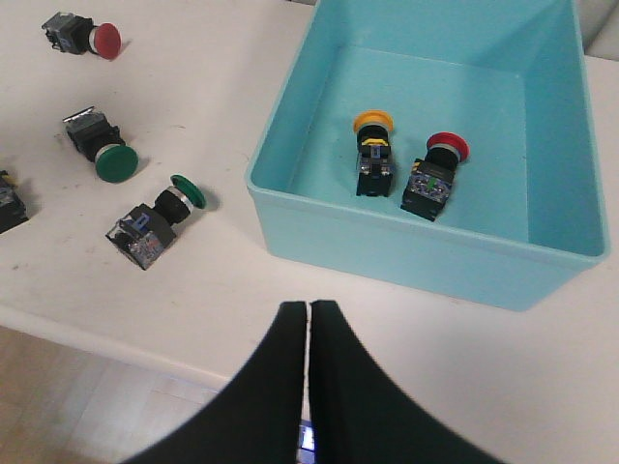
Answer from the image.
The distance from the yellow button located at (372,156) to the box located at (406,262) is 11 cm.
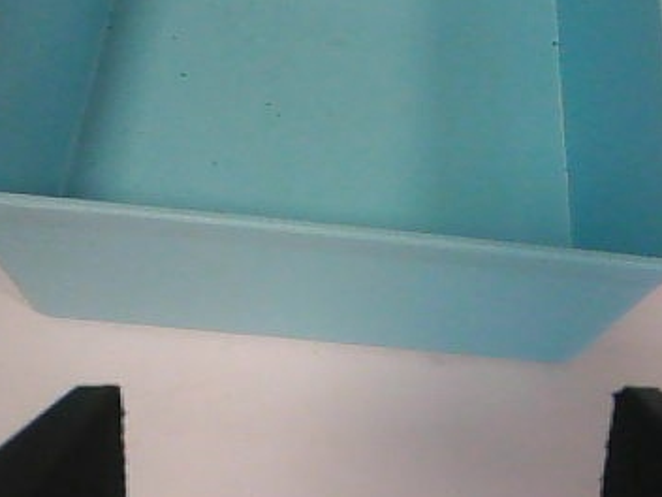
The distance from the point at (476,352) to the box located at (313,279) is 9 cm.
